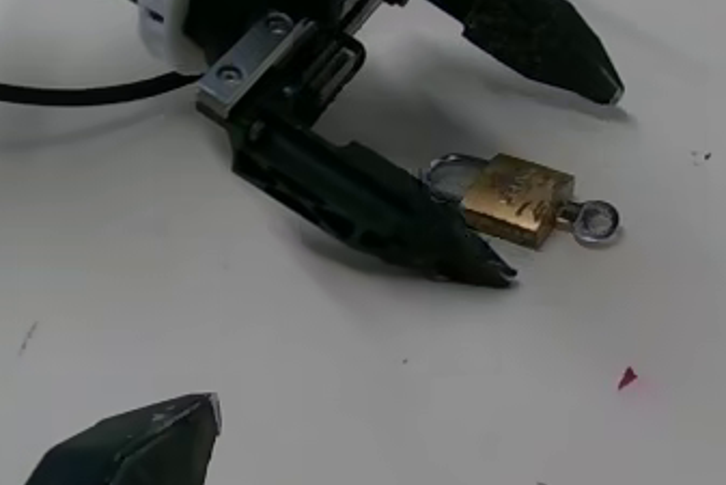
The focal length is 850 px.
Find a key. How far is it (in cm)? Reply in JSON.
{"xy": [513, 199], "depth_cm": 22.4}
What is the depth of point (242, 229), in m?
0.232
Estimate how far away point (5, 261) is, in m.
0.233
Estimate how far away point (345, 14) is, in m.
0.226
